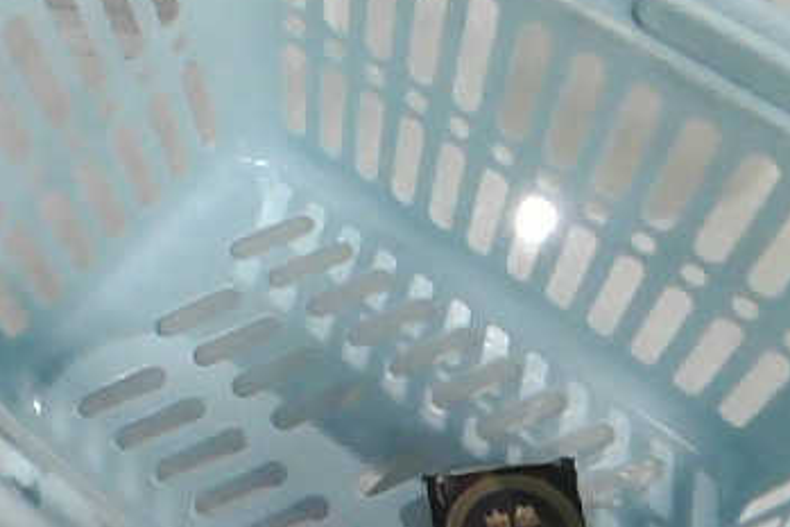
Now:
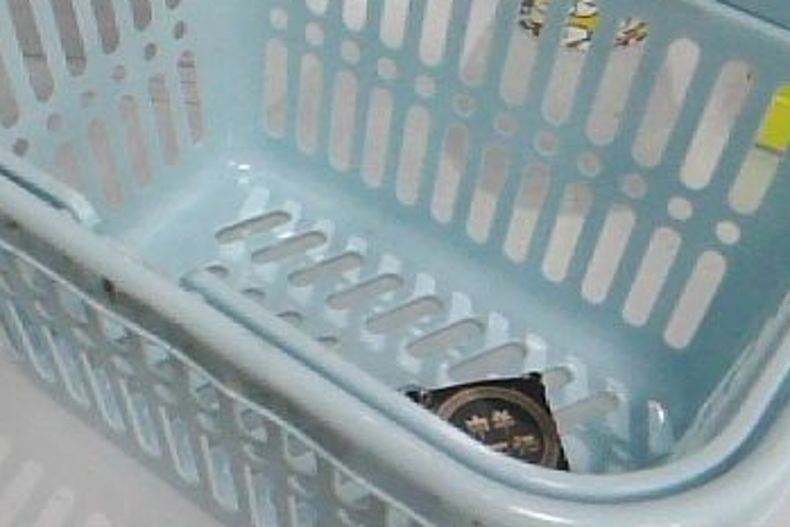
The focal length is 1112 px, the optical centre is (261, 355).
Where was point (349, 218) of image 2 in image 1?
[378, 228]
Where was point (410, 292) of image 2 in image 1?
[442, 325]
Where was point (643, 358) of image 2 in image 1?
[696, 421]
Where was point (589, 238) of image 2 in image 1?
[641, 307]
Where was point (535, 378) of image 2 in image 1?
[567, 464]
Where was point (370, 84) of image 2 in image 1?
[398, 112]
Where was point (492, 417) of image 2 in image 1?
[514, 513]
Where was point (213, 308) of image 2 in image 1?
out of view
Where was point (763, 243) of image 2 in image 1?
out of view
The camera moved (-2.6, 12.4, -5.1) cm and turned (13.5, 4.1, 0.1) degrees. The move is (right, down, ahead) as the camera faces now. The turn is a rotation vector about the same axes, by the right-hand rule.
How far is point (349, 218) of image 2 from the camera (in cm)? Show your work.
Match in image 1: (378, 228)
Lens distortion: small
With the camera's turn undone = (378, 228) rotated by (-13.5, -4.1, -0.1) degrees = (298, 491)
Shift in y = 491 − 218 = 273 px
Pixels from centre = 491 − 355 = 136 px
Depth = (focal length × move down − pixels from centre × move ahead) / shift = (1112 × 12.4 − 136 × (-5.1)) / 273 = (13788.8 − (-693.6)) / 273 = 14482.4 / 273 = 53.0 cm
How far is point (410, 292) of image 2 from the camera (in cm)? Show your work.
Match in image 1: (442, 325)
Lens distortion: small
With the camera's turn undone = (442, 325) rotated by (-13.5, -4.1, -0.1) degrees = (364, 589)
Shift in y = 589 − 292 = 297 px
Pixels from centre = 589 − 355 = 234 px
Depth = (focal length × move down − pixels from centre × move ahead) / shift = (1112 × 12.4 − 234 × (-5.1)) / 297 = (13788.8 − (-1193.4)) / 297 = 14982.2 / 297 = 50.4 cm
